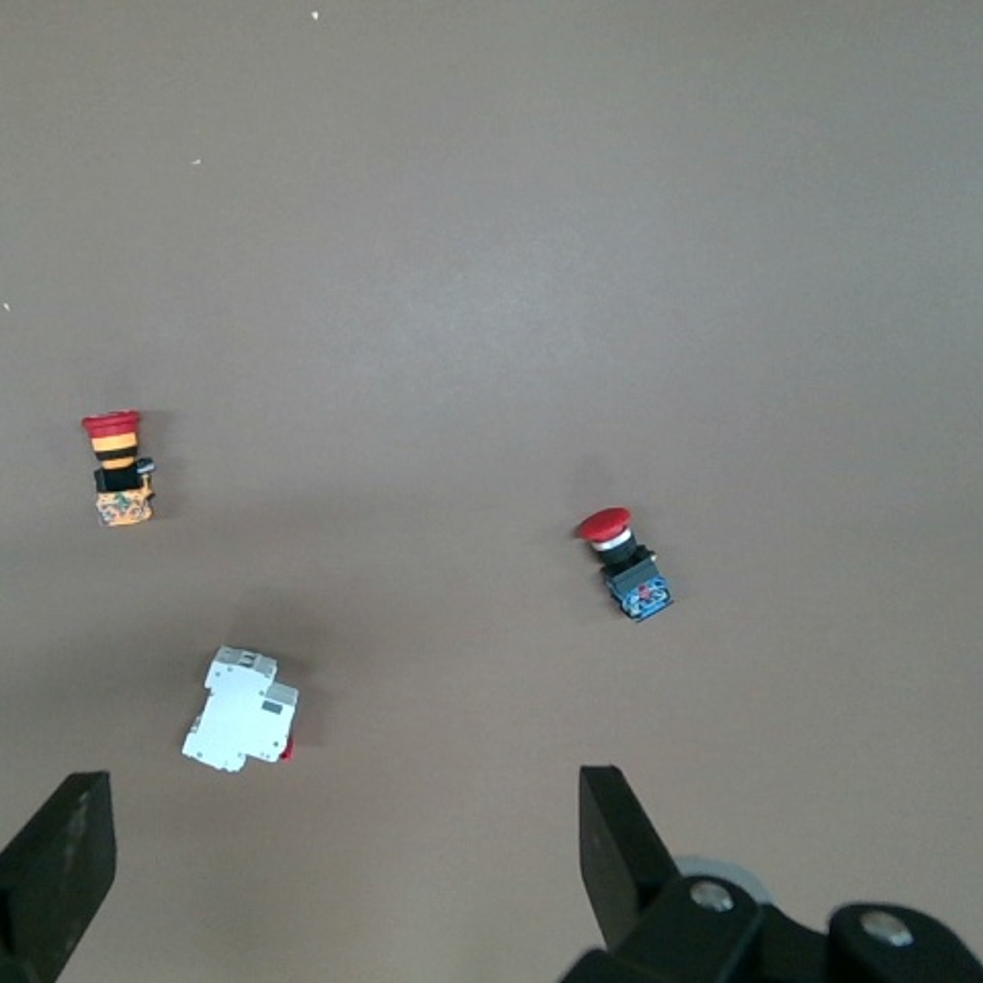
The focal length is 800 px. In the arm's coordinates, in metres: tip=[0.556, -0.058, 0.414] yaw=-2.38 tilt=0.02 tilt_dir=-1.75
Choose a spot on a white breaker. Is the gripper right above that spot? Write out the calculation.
White breaker: pixel (240, 713)
Spot straight below the gripper: (368, 517)
Error right in the picture: about -0.092 m
Error up in the picture: about -0.134 m
Picture right, in the arm's axes = (cos(yaw), sin(yaw)) = (cos(-2.38), sin(-2.38)) = (-0.724, -0.690)
Picture up, in the arm's axes = (-sin(yaw), cos(yaw)) = (0.690, -0.724)
Move = error right * picture right + error up * picture up = -0.092 * (-0.724, -0.690) + (-0.134) * (0.690, -0.724) = (-0.026, 0.160) m
New position = tip + move = (0.556, -0.058) + (-0.026, 0.160) = (0.530, 0.102) m
Length of the move = sqrt((-0.026)^2 + 0.160^2) = 0.162 m
Lined up (within 0.02 m)? 0.162 >= 0.02, so no
